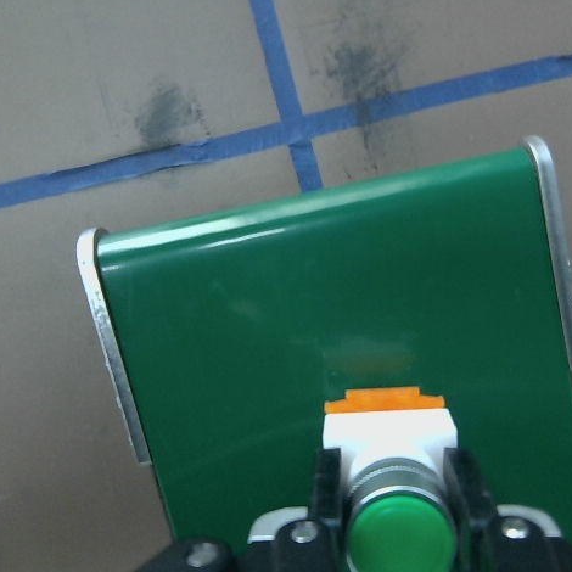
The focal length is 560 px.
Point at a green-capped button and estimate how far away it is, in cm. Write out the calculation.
Pixel: (402, 534)
Edge pixels: (348, 533), (453, 533)
Apparent size = 453 − 348 = 105 px
Actual size ≈ 2.4 cm
Distance = focal length × actual size / apparent size = 560 × 2.4 / 105 = 12.8 cm
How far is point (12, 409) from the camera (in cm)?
26.1
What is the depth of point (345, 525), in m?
0.132
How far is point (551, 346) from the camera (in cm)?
19.7
